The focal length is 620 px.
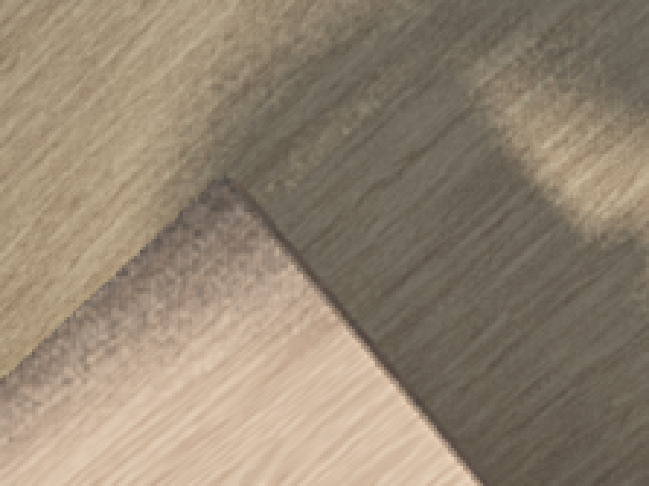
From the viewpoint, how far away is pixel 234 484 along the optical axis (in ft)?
1.000

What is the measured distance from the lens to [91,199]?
1096mm

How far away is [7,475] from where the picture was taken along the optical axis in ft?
1.121

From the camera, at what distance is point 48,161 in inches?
44.42
